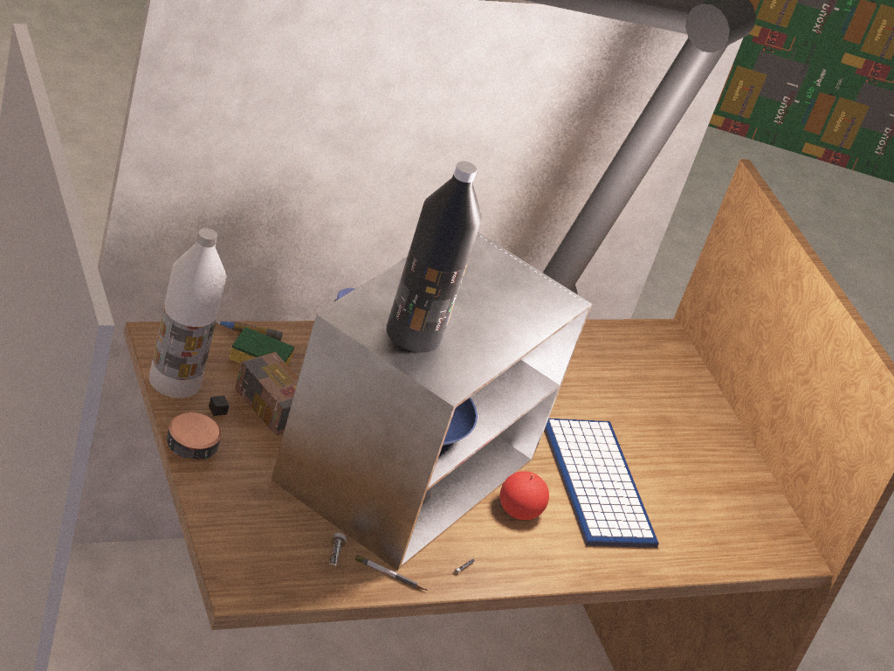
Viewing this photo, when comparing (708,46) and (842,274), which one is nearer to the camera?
(708,46)

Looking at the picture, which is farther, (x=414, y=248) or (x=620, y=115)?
(x=620, y=115)

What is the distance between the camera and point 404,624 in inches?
157.54

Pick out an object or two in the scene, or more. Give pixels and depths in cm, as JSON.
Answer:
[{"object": "block", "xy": [218, 405], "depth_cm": 322.9}, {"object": "bottle", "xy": [189, 319], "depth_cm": 314.7}]

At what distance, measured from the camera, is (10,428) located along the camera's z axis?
2.98 metres

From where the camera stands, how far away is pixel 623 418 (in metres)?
3.51

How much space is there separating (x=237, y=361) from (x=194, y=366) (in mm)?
150

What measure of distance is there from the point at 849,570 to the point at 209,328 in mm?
1154

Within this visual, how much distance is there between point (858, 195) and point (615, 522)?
2.85 meters

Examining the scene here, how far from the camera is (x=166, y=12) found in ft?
10.47

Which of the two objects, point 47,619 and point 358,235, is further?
point 358,235

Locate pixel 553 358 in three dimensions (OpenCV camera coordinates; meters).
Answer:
(0.177, 0.038, 3.234)

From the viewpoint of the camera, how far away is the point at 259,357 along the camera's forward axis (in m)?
3.29

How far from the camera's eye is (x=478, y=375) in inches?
115.47

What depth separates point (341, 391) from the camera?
298.1 centimetres

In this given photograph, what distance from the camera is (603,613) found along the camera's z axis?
4.09 m

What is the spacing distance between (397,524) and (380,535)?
1.85 inches

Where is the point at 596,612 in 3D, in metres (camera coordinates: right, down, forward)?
(0.316, 0.584, 4.122)
